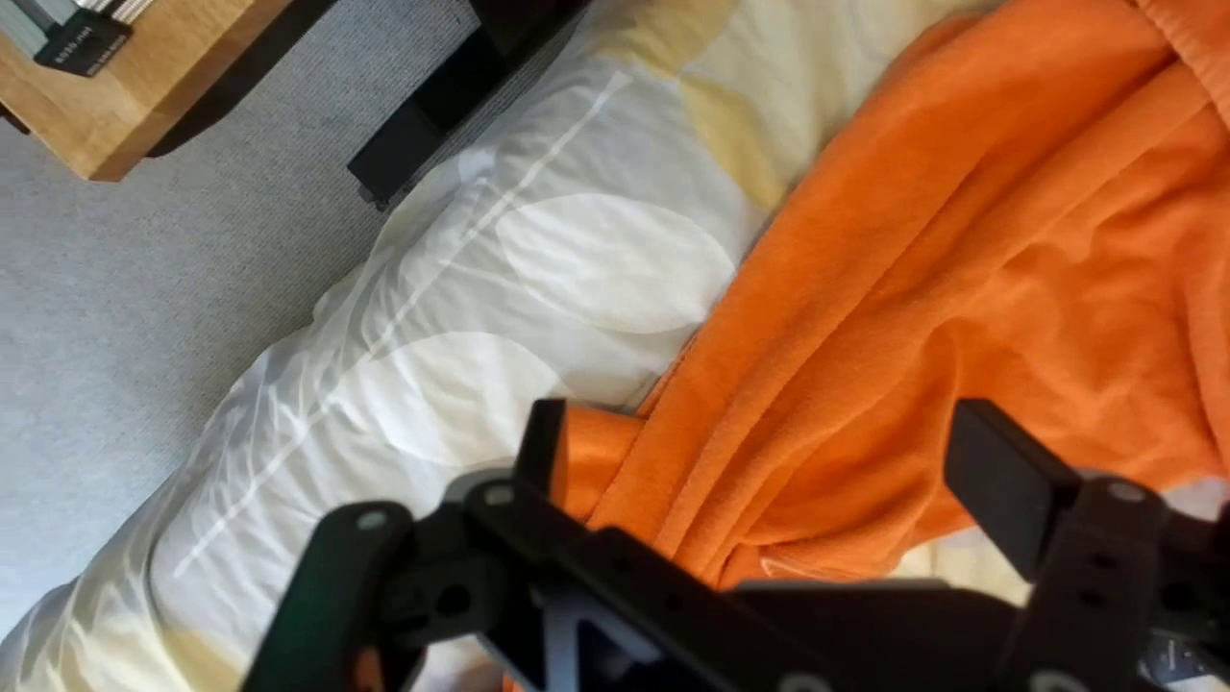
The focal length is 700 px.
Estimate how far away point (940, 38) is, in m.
0.420
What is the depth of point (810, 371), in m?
0.443
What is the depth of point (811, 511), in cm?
44.9
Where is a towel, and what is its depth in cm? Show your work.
Position in the image: (988, 260)
Edges: (897, 62), (897, 561)
Size in the image = 561 - 62 = 499 px
Real size ≈ 30.6 cm
Distance from the camera = focal length * real size / size in the image = 700 * 30.6 / 499 = 42.9 cm
